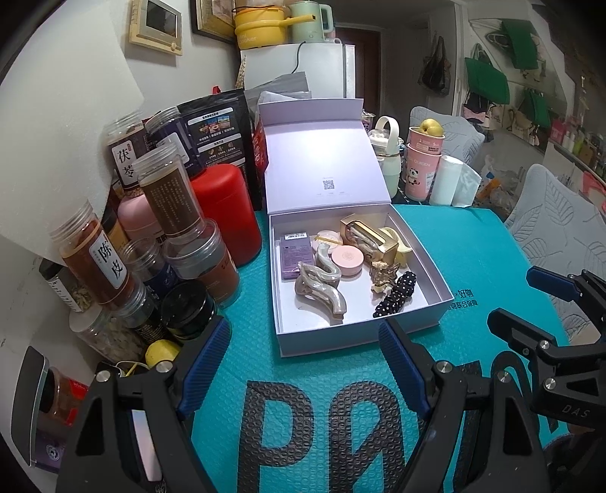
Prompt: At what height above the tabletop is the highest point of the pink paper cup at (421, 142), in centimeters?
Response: 16.3 cm

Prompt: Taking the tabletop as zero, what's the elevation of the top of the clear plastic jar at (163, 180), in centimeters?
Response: 22.1 cm

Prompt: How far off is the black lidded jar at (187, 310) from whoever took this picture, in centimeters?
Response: 23.3 cm

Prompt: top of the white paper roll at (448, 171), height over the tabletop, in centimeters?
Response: 11.6 cm

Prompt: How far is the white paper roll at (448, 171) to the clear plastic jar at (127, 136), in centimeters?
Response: 60.7 cm

